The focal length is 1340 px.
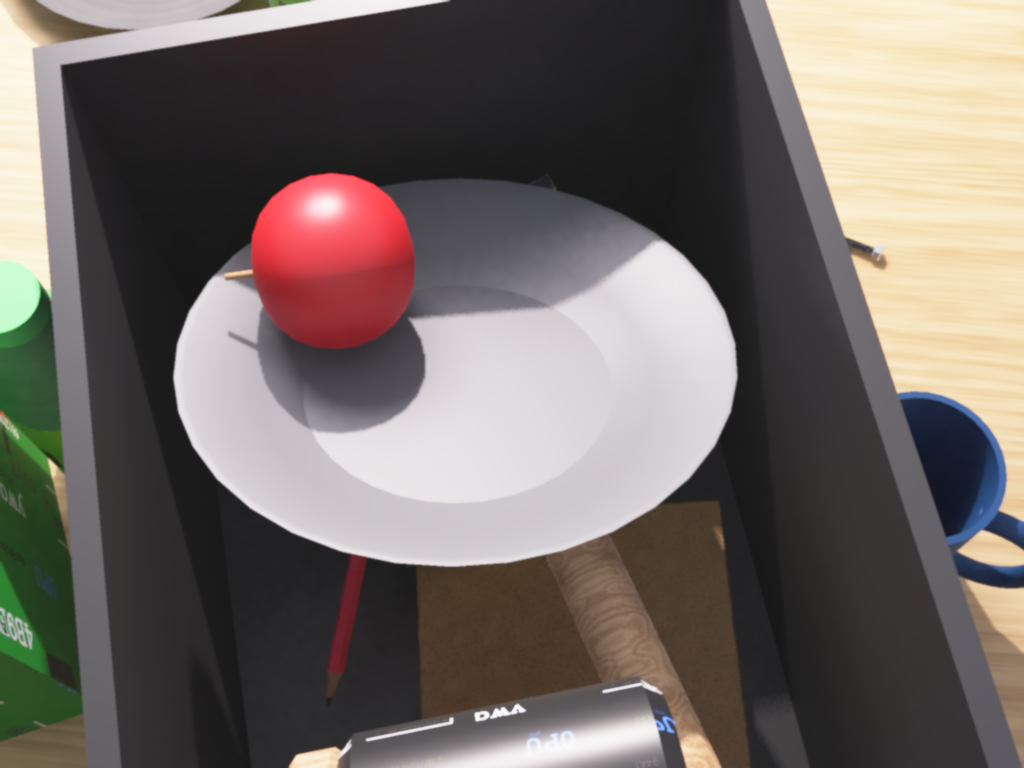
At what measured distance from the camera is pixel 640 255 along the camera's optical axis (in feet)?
1.707

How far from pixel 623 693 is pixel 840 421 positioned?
0.127m

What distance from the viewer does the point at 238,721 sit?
0.579 metres

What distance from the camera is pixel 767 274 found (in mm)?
509

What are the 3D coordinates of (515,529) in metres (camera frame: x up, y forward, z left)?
(-0.047, 0.430, -0.001)

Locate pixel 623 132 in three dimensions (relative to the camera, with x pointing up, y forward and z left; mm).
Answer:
(110, 585, -49)

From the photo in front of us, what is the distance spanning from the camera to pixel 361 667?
0.606 metres

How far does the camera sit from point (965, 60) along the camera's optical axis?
2.404 ft

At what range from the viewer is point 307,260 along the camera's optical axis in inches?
18.02

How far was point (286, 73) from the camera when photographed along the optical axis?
50.0 centimetres

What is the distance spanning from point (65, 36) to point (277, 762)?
41.6 cm

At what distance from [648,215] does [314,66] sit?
0.713 feet

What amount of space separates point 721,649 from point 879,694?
91 millimetres

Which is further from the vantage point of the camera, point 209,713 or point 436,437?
point 209,713

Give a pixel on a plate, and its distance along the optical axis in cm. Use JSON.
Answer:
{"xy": [473, 388], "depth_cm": 49.1}

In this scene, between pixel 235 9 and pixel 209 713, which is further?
pixel 235 9

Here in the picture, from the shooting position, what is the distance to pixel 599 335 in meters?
0.510
